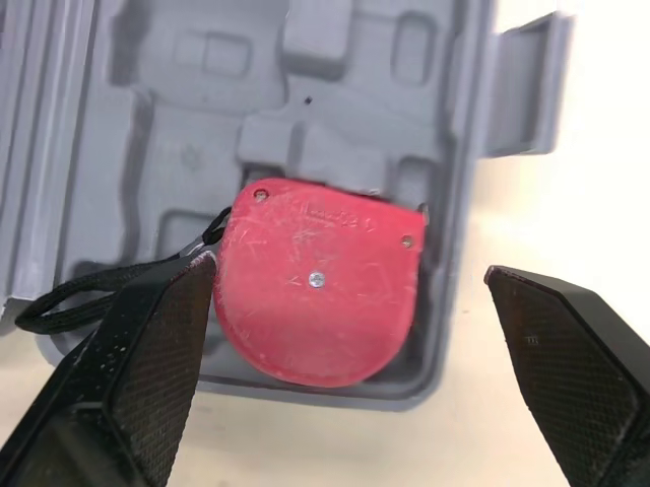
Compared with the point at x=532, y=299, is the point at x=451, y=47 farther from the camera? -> Yes.
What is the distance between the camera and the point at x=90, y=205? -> 0.116 meters.
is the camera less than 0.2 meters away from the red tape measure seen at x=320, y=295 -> Yes.
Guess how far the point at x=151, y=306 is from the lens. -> 0.066 meters.
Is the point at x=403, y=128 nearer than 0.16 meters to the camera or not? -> Yes.
